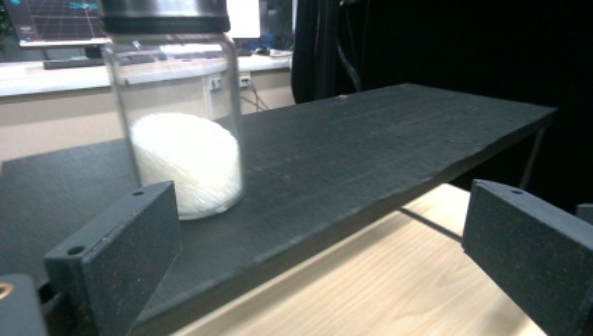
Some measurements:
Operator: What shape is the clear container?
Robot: The clear container is cylindrical.
Operator: From the camera's point of view, is the jar at (178, 119) or the surface at (245, 63) farther away?
Robot: The surface at (245, 63).
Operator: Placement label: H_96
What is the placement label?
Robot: The placement label is H_96.
Operator: Camera-to-surface at (383, 49) range?
Robot: 133.2 centimetres.
Operator: What's the camera depth reading for the surface at (558, 65)?
Robot: 85.1 centimetres.
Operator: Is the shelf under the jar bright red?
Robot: No, the shelf under the jar is dark grey or black.
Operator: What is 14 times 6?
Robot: It is 84.
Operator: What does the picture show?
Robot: A clear jar with white contents stands on a dark raised shelf above a light wooden surface, with gripper fingers on both sides and a monitor in the background.
